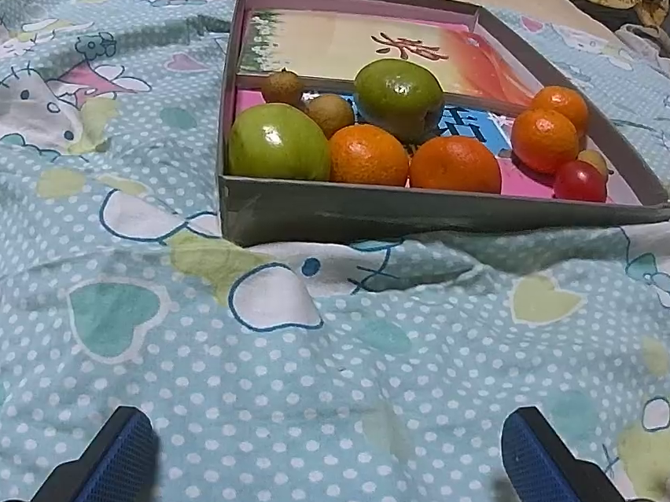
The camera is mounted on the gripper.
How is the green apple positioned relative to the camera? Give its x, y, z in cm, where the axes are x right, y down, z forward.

(-2.0, -5.3, 17.9)

